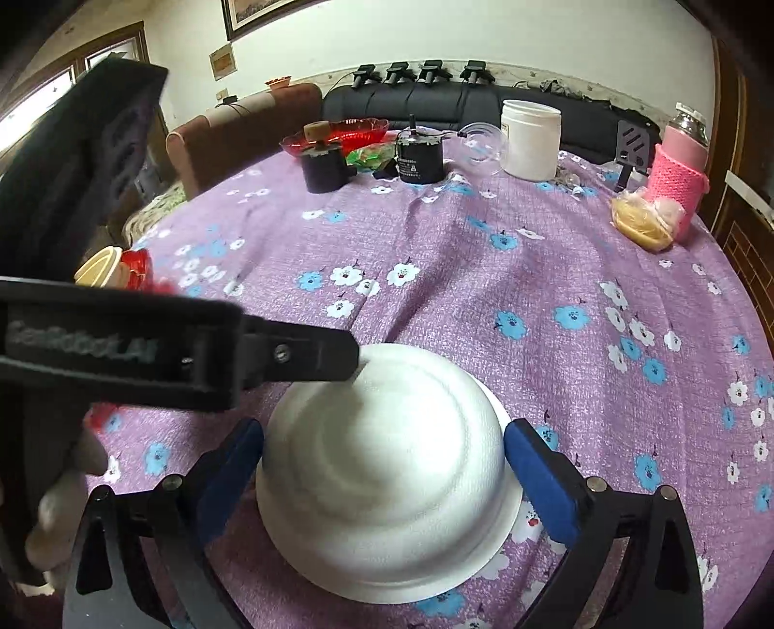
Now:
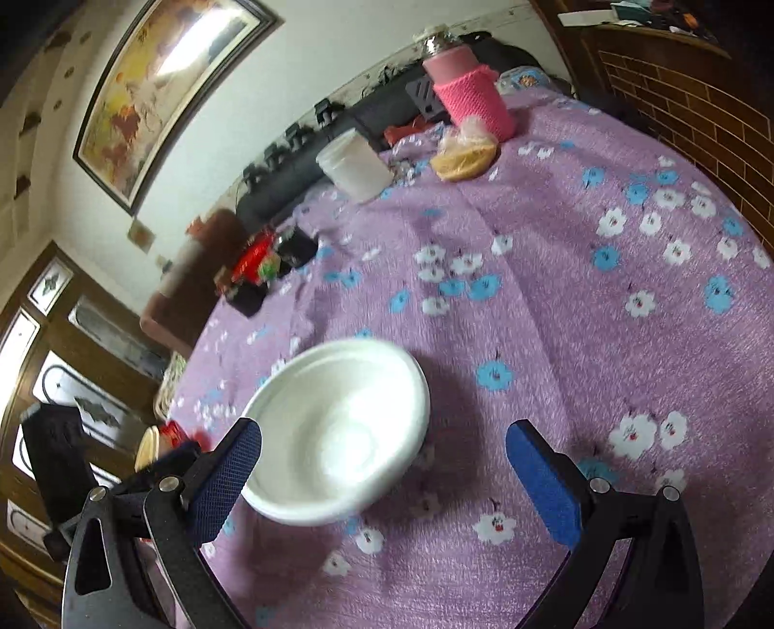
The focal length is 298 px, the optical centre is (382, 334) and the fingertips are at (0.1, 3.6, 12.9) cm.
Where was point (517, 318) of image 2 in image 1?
[674, 425]
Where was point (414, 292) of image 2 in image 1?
[598, 323]
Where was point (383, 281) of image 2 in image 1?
[548, 277]
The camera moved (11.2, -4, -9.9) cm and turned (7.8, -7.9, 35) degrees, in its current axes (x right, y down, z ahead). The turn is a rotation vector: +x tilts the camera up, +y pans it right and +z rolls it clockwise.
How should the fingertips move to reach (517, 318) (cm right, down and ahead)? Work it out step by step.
In image 1: (674, 425)
Lens distortion: too large to triangulate
Estimated depth ≈ 18.2 cm
Right of the camera ≈ 8.9 cm
Down from the camera ≈ -1.0 cm
Offset = (right, down, depth) - fingertips = (8.9, -1.0, 18.2) - (0.1, 3.6, 12.9) = (8.8, -4.6, 5.3) cm
Would the fingertips close on that exact spot? no
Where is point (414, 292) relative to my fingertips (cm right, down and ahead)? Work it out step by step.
In image 1: (598, 323)
Lens distortion: too large to triangulate
Estimated depth ≈ 25.2 cm
Right of the camera = (x - centre x) * depth / focal length = (414 - 382) * 25.2 / 298 = 2.7 cm
Down from the camera = (y - centre y) * depth / focal length = (292 - 334) * 25.2 / 298 = -3.6 cm
Offset = (right, down, depth) - fingertips = (2.7, -3.6, 25.2) - (0.1, 3.6, 12.9) = (2.6, -7.2, 12.3) cm
Would the fingertips close on that exact spot? no
